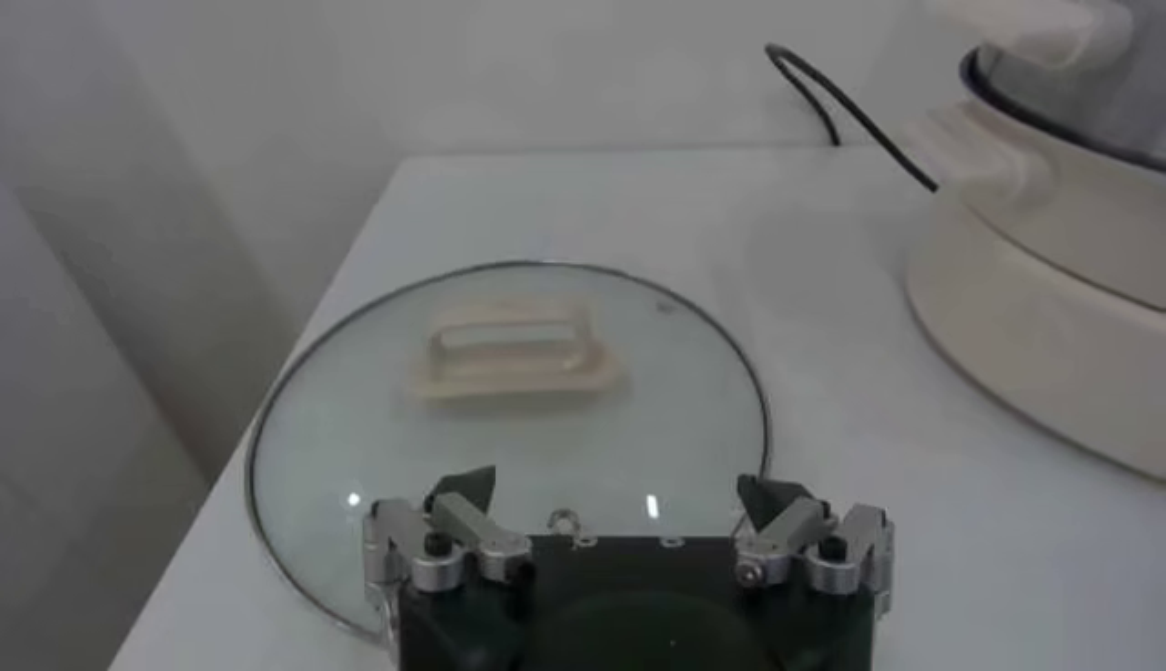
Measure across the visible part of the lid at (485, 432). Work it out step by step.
Physical size ≈ 28.0 cm
Opposite edges: (248, 501), (744, 358)
Size in pixels = sqrt((744 - 248)^2 + (501 - 358)^2) = 516 px
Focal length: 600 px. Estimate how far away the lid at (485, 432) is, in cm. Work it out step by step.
Distance = focal length * physical size / size in pixels = 600 * 28.0 / 516 = 32.6 cm
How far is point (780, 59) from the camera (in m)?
0.553
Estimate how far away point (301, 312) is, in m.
0.740
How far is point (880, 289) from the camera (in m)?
0.430
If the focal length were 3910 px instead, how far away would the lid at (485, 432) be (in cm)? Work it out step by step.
Distance = focal length * physical size / size in pixels = 3910 * 28.0 / 516 = 212.2 cm
